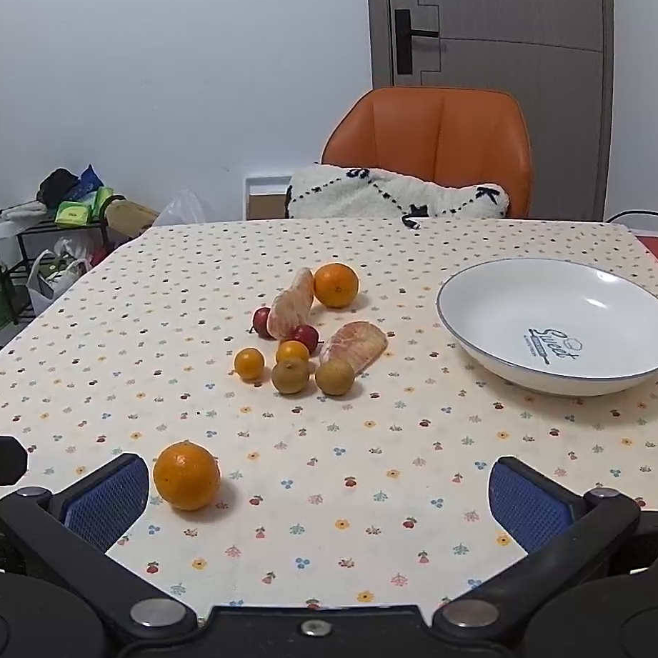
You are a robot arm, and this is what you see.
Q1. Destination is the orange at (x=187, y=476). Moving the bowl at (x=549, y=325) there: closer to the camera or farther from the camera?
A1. Closer

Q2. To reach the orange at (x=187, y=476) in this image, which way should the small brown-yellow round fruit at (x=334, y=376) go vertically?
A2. Down

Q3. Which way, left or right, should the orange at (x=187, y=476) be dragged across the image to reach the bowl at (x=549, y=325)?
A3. Right

